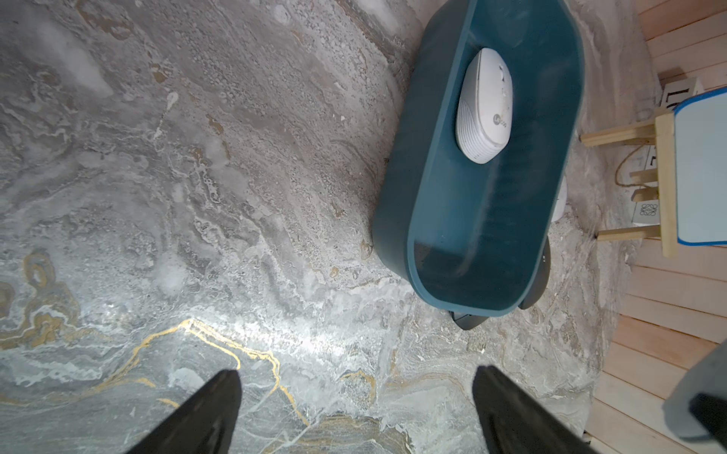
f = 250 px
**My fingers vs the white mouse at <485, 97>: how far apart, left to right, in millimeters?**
Around 111 mm right.

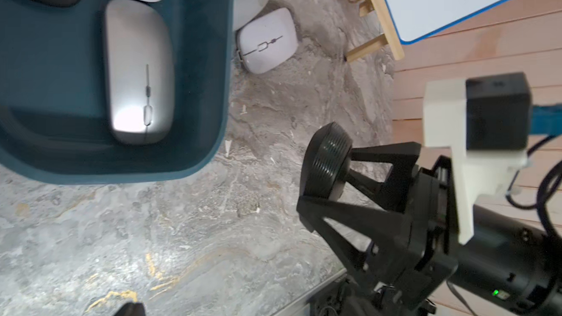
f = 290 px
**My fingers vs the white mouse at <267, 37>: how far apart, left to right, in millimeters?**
Around 26 mm right.

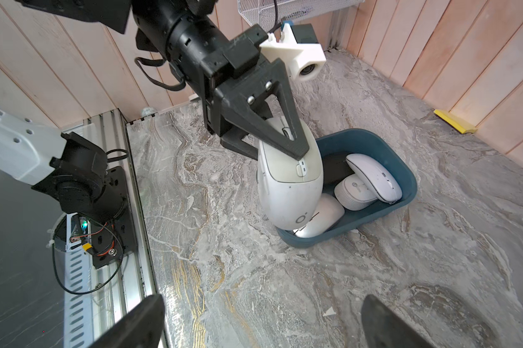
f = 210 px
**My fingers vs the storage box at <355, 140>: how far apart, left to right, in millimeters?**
Around 178 mm right.

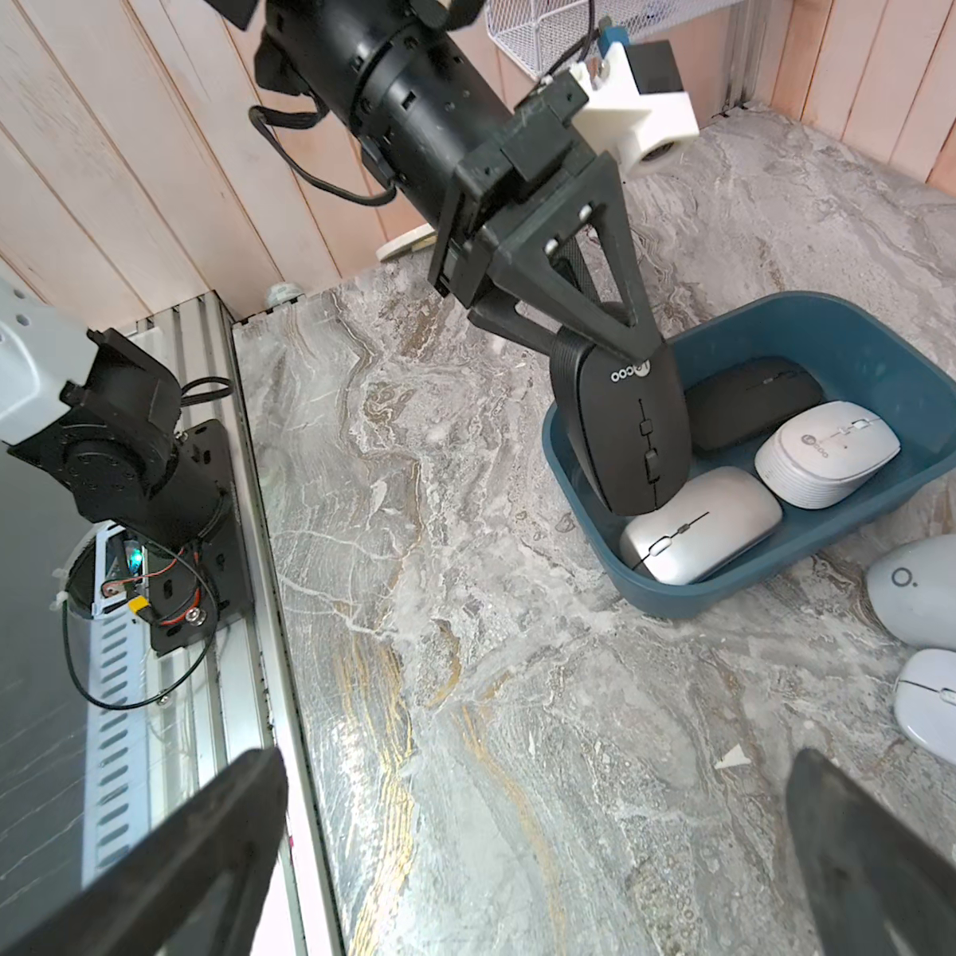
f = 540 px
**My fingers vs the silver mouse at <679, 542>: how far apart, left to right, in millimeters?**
Around 88 mm right.

